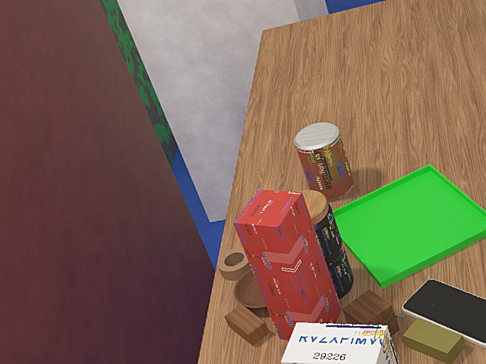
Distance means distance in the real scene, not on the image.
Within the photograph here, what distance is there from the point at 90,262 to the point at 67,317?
0.165m

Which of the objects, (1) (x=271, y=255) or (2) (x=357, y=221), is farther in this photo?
(2) (x=357, y=221)

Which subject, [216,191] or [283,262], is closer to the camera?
[283,262]

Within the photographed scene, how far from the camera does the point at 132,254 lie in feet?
6.564

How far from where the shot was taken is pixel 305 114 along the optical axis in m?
1.708

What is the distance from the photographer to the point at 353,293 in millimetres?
1264

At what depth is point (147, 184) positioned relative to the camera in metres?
2.172

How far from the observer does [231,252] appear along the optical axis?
4.578ft

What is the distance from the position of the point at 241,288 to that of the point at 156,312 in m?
0.782

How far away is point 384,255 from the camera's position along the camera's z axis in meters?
1.303

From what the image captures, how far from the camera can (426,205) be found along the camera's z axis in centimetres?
136.8

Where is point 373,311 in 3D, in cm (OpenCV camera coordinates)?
(16.8, 16.6, 115.4)

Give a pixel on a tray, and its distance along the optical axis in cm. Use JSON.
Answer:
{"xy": [409, 224], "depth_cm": 134.3}

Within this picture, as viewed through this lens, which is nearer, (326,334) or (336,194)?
(326,334)

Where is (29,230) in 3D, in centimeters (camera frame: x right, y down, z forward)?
(-37.6, 8.6, 157.9)

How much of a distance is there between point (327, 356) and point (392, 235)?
1.026 ft

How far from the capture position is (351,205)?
1.418 metres

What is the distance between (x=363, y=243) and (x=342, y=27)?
760 millimetres

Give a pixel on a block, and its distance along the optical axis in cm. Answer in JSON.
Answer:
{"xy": [433, 341], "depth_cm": 111.6}
